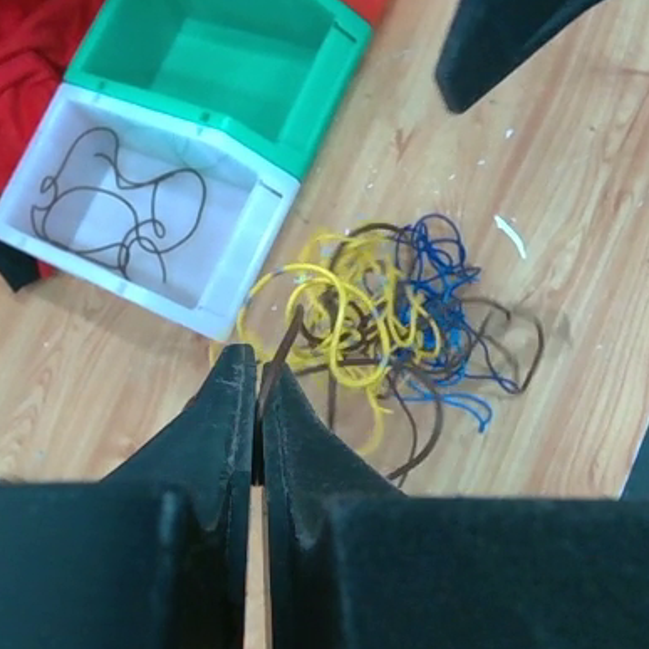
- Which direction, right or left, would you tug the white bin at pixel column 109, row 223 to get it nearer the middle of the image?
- Right.
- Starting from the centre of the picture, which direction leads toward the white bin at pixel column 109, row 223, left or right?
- Left.
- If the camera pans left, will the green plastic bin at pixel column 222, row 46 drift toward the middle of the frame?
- Yes.
